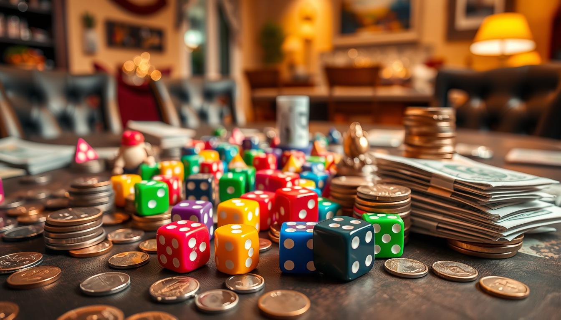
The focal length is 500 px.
The range from the camera to the blue die at column 343, row 247 is 6 in.
Straight-line distance, the blue die with white dots at column 296, row 248 to the gold coin at column 34, row 277: 3 in.
The 3D distance between the pink die at column 183, row 246 and the pile of coins at column 488, row 248 comes to 4 in.
Judging by eye, the gold coin at column 34, row 277 is 7 in from the camera.
